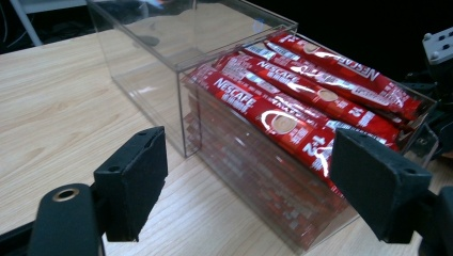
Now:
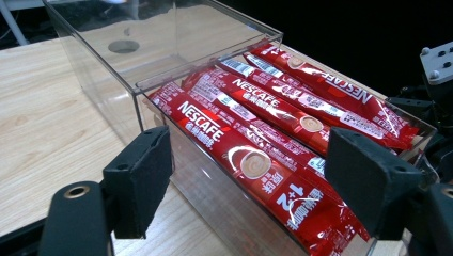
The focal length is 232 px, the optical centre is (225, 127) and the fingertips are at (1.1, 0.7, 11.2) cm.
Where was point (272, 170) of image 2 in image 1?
[298, 126]
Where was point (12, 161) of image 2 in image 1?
[59, 140]
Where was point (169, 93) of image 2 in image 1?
[204, 72]
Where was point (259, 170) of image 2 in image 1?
[287, 127]
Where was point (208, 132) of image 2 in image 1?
[242, 101]
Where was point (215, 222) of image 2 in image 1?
[241, 187]
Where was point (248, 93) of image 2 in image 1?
[271, 72]
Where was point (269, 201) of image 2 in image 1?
[297, 149]
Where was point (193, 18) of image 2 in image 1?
[211, 15]
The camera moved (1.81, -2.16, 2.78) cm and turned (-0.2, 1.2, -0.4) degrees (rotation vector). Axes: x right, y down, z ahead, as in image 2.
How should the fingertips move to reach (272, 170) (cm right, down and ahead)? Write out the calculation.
In image 1: (298, 126)
Lens distortion: small
With the camera's turn undone = (298, 126) rotated by (0.2, -1.2, 0.4) degrees = (293, 126)
Shift in y = 126 − 170 = -44 px
Pixels from centre = 126 − 127 = -1 px
Depth = (focal length × move down − pixels from centre × move ahead) ÷ shift = (232 × (-2.16) − (-1) × 2.78) ÷ (-44) = (-501.12 − (-2.78)) ÷ (-44) = -498.34 ÷ (-44) = 11.3 cm
Right of the camera = (x − centre x) × depth ÷ focal length = (272 − 225) × 11.3 ÷ 232 = 2.3 cm
Down from the camera = (y − centre y) × depth ÷ focal length = (170 − 127) × 11.3 ÷ 232 = 2.1 cm
Offset = (right, down, depth) − fingertips = (2.3, 2.1, 11.3) − (1.1, 0.7, 11.2) = (1.2, 1.4, 0.1) cm
Would closing now pinch that exact spot? maybe
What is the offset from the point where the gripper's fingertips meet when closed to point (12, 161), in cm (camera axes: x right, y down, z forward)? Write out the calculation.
In image 1: (59, 140)
Lens distortion: small
With the camera's turn undone = (59, 140) rotated by (0.2, -1.2, 0.4) degrees = (51, 138)
Shift in x = 51 − 12 = 39 px
Pixels from centre = 51 − 225 = -174 px
Depth = (focal length × move right − pixels from centre × move ahead) ÷ shift = (232 × 1.81 − (-174) × 2.78) ÷ 39 = (419.92 − (-483.72)) ÷ 39 = 903.64 ÷ 39 = 23.2 cm
Right of the camera ≈ -21.5 cm
Down from the camera ≈ 3.4 cm
Offset = (right, down, depth) − fingertips = (-21.5, 3.4, 23.2) − (1.1, 0.7, 11.2) = (-22.6, 2.7, 12.0) cm
Would closing now pinch that exact spot? no
